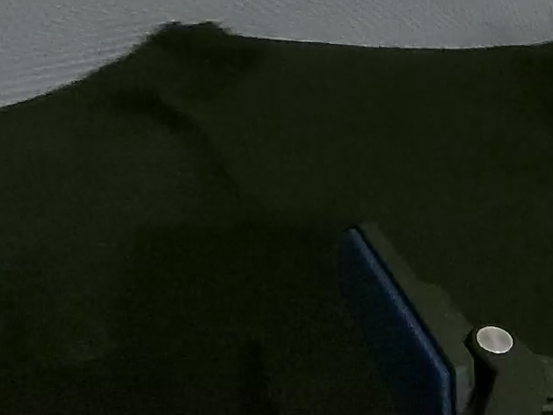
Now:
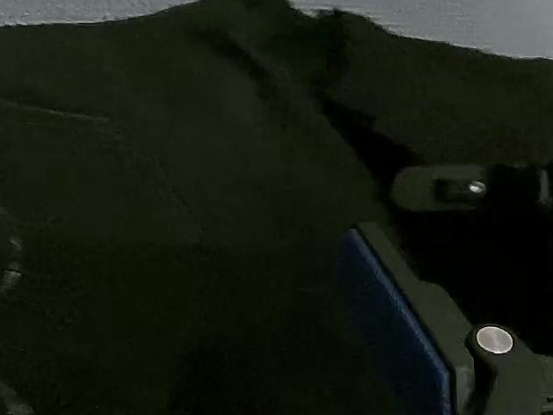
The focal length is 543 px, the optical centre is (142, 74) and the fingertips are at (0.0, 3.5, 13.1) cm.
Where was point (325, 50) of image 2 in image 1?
[276, 80]
